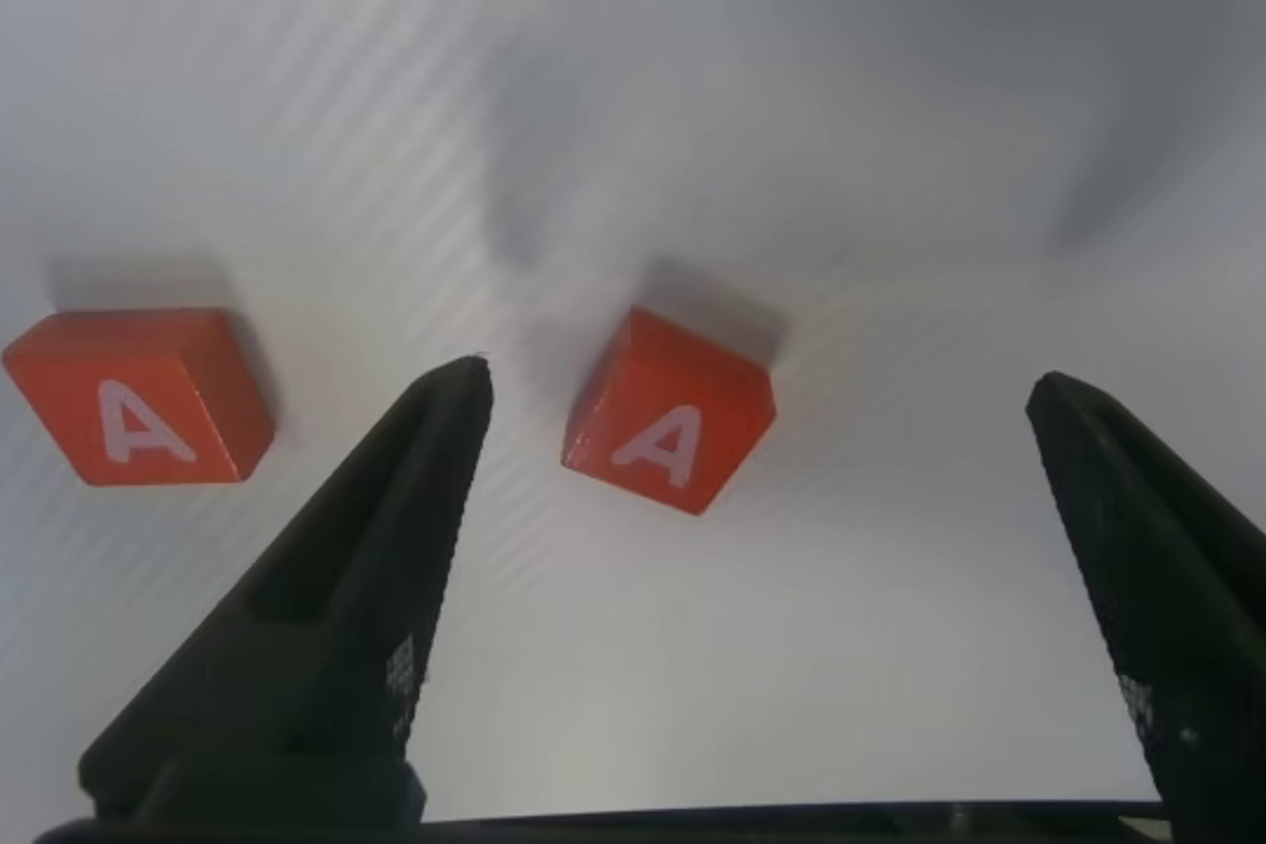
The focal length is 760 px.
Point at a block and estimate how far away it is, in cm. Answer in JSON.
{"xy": [130, 376], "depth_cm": 12.4}
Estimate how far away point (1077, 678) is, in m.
0.21
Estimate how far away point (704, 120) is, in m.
0.12
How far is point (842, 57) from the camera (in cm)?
11.2
